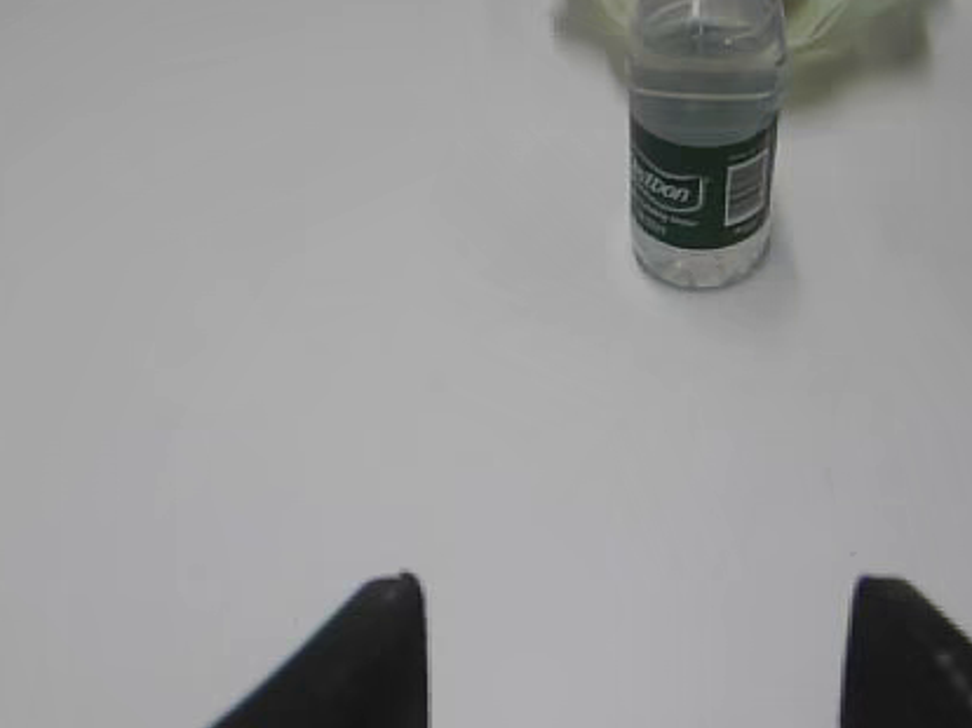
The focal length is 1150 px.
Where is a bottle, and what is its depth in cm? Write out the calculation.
Location: (707, 52)
Edges: (630, 61), (783, 61)
Size in pixels = 783 - 630 = 153 px
Real size ~ 5.4 cm
Distance from the camera = focal length * real size / size in pixels = 1150 * 5.4 / 153 = 40.6 cm
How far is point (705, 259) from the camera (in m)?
0.462
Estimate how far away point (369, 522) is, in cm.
40.6
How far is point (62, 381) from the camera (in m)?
0.451
